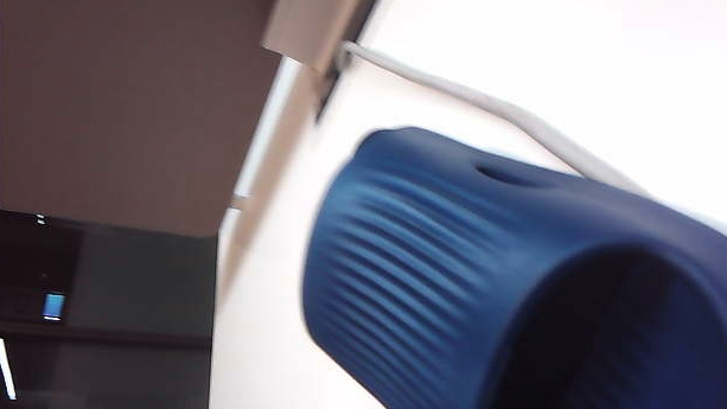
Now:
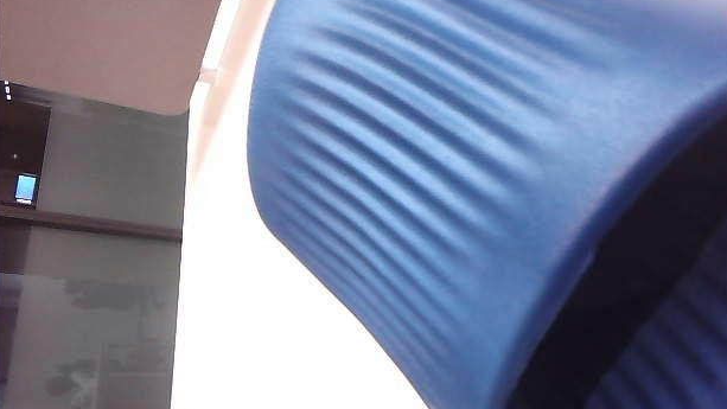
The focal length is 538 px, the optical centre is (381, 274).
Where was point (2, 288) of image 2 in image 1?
[30, 405]
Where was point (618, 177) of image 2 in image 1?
[517, 306]
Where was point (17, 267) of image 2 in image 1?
[45, 383]
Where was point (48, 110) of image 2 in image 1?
[80, 231]
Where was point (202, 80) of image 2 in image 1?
[232, 206]
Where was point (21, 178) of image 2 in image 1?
[50, 296]
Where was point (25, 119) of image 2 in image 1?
[57, 239]
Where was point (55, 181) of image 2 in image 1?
[84, 298]
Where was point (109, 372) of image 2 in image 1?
out of view
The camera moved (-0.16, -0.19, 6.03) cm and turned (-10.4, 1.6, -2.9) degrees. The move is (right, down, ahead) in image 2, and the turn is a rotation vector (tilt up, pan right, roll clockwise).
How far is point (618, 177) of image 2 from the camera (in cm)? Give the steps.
In image 1: (517, 306)
Lens distortion: small
With the camera's turn undone = (517, 306) rotated by (10.4, -1.6, 2.9) degrees = (502, 215)
Disparity in x = 502 - 618 = -116 px
Pixels from centre = 502 - 381 = 121 px
Depth = (focal length · move right - pixels from centre · move ahead) / disparity = (538 · (-0.16) - 121 · 6.03) / (-116) = (-86.08 - 729.63) / (-116) = -815.71 / (-116) = 7.0 cm
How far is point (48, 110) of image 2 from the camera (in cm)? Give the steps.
In image 1: (80, 231)
Lens distortion: small
With the camera's turn undone = (80, 231) rotated by (10.4, -1.6, 2.9) degrees = (54, 112)
Disparity in x = 54 - 48 = 6 px, too small to triangulate
Depth by eye ≈ 285.2 cm
